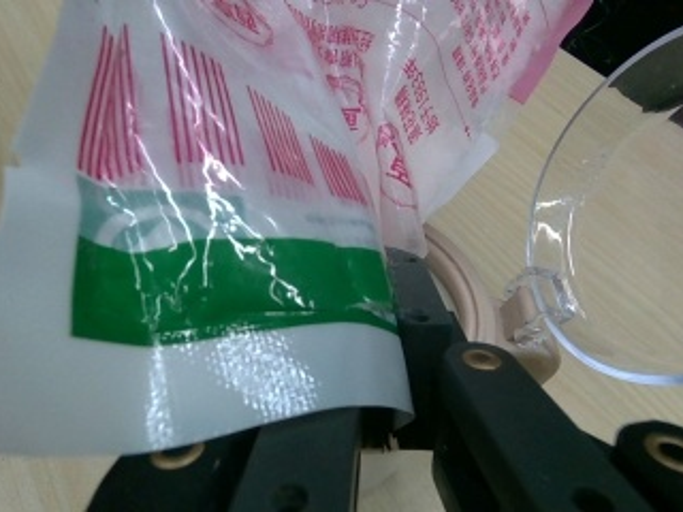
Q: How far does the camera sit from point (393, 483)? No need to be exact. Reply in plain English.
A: Close to 19cm.
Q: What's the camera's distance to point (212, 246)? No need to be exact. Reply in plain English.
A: Roughly 7cm from the viewpoint.
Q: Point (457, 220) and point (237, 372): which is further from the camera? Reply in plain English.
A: Point (457, 220).
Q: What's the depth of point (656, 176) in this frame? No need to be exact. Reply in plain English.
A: Around 13cm.
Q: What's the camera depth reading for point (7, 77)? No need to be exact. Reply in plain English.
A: It's about 31cm away.
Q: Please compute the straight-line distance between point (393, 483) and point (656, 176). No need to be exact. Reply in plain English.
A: I'd say 15cm.
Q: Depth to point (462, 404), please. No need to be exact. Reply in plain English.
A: Depth: 7cm.
